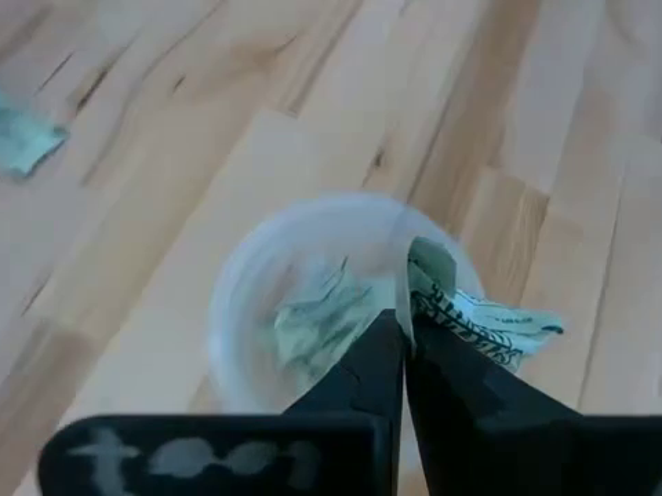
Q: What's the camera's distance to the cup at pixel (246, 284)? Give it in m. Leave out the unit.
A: 0.170
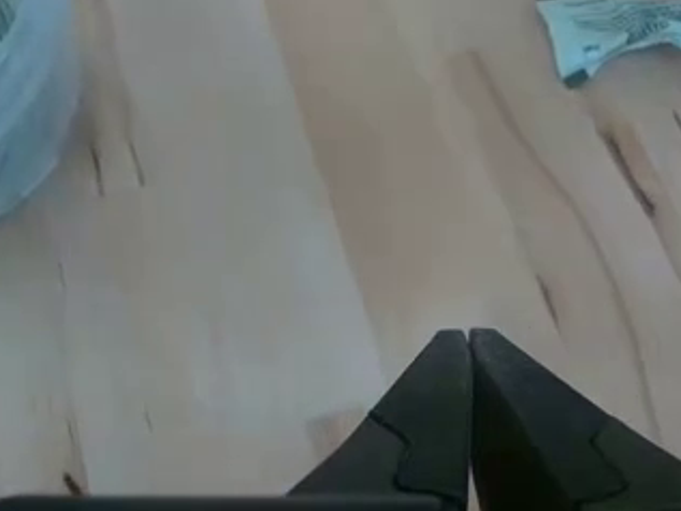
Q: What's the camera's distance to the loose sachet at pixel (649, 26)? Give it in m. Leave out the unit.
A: 0.187
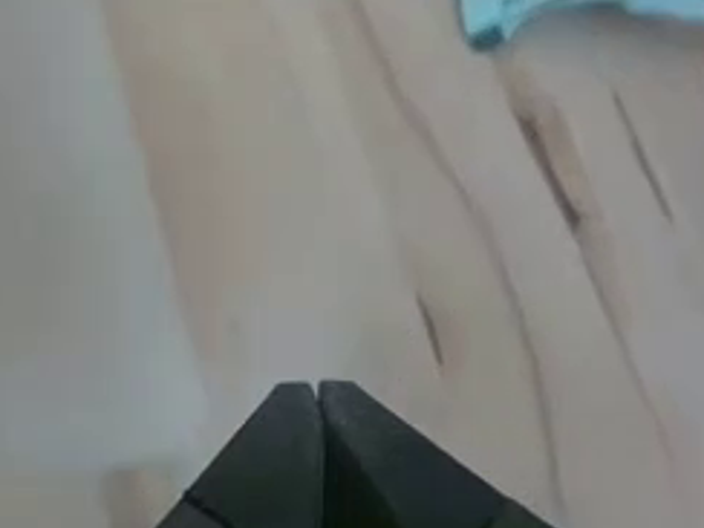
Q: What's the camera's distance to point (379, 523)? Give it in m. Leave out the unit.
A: 0.076
